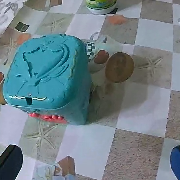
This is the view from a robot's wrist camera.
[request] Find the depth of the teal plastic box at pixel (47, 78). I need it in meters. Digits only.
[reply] 0.153
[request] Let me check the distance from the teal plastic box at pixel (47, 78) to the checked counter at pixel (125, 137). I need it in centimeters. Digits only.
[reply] 11.5
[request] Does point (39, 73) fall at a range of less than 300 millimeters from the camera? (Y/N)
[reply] Y
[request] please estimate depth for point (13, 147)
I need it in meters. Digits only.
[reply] 0.096
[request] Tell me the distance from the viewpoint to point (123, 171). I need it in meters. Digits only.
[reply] 0.183
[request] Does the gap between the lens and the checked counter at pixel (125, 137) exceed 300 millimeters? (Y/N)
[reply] N
